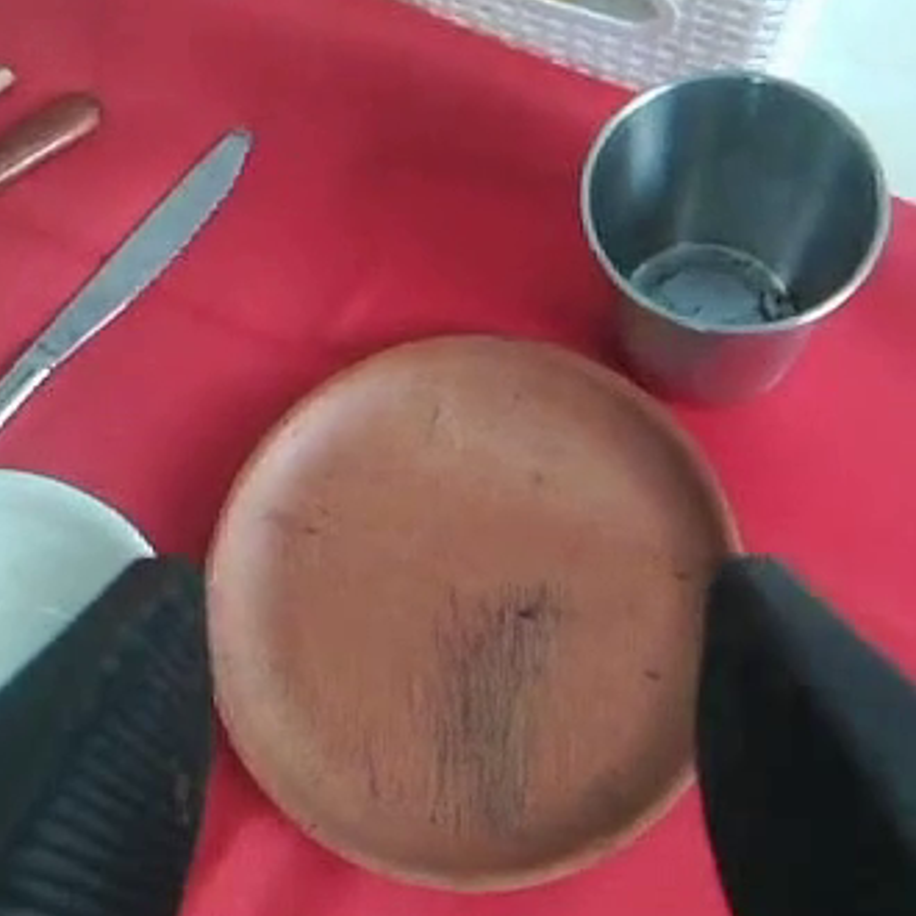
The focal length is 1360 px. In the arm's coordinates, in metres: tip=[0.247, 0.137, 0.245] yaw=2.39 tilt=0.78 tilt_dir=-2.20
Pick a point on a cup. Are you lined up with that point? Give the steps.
Cup: at (736, 204)
Spot straight below the gripper: (548, 813)
Error right in the picture ≈ 0.060 m
Error up in the picture ≈ 0.171 m
Picture right, in the arm's axes = (cos(yaw), sin(yaw)) = (cos(2.39), sin(2.39)) = (-0.731, 0.683)
Picture up, in the arm's axes = (-sin(yaw), cos(yaw)) = (-0.683, -0.731)
Move = error right · picture right + error up · picture up = 0.060 · (-0.731, 0.683) + 0.171 · (-0.683, -0.731) = (-0.161, -0.084) m
Target = tip + move = (0.247, 0.137) + (-0.161, -0.084) = (0.086, 0.053) m
Length of the move = √((-0.161)² + (-0.084)²) = 0.182 m
Lined up (within 0.02 m)? 0.182 ≥ 0.02, so no
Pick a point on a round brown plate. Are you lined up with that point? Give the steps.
Round brown plate: at (464, 559)
Spot straight below the gripper: (548, 813)
Error right in the picture ≈ -0.023 m
Error up in the picture ≈ 0.067 m
Picture right, in the arm's axes = (cos(yaw), sin(yaw)) = (cos(2.39), sin(2.39)) = (-0.731, 0.683)
Picture up, in the arm's axes = (-sin(yaw), cos(yaw)) = (-0.683, -0.731)
Move = error right · picture right + error up · picture up = -0.023 · (-0.731, 0.683) + 0.067 · (-0.683, -0.731) = (-0.029, -0.065) m
Target = tip + move = (0.247, 0.137) + (-0.029, -0.065) = (0.218, 0.072) m
Length of the move = √((-0.029)² + (-0.065)²) = 0.071 m
Lined up (within 0.02 m)? 0.071 ≥ 0.02, so no
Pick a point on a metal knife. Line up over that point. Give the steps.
Metal knife: at (162, 234)
Spot straight below the gripper: (548, 813)
Error right in the picture ≈ -0.125 m
Error up in the picture ≈ 0.178 m
Picture right, in the arm's axes = (cos(yaw), sin(yaw)) = (cos(2.39), sin(2.39)) = (-0.731, 0.683)
Picture up, in the arm's axes = (-sin(yaw), cos(yaw)) = (-0.683, -0.731)
Move = error right · picture right + error up · picture up = -0.125 · (-0.731, 0.683) + 0.178 · (-0.683, -0.731) = (-0.030, -0.215) m
Target = tip + move = (0.247, 0.137) + (-0.030, -0.215) = (0.217, -0.078) m
Length of the move = √((-0.030)² + (-0.215)²) = 0.217 m
Lined up before moving (within 0.02 m)? 0.217 ≥ 0.02, so no
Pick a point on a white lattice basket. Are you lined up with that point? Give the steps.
White lattice basket: at (650, 18)
Spot straight below the gripper: (548, 813)
Error right in the picture ≈ 0.036 m
Error up in the picture ≈ 0.227 m
Picture right, in the arm's axes = (cos(yaw), sin(yaw)) = (cos(2.39), sin(2.39)) = (-0.731, 0.683)
Picture up, in the arm's axes = (-sin(yaw), cos(yaw)) = (-0.683, -0.731)
Move = error right · picture right + error up · picture up = 0.036 · (-0.731, 0.683) + 0.227 · (-0.683, -0.731) = (-0.181, -0.141) m
Target = tip + move = (0.247, 0.137) + (-0.181, -0.141) = (0.066, -0.004) m
Length of the move = √((-0.181)² + (-0.141)²) = 0.229 m
Lined up (within 0.02 m)? 0.229 ≥ 0.02, so no
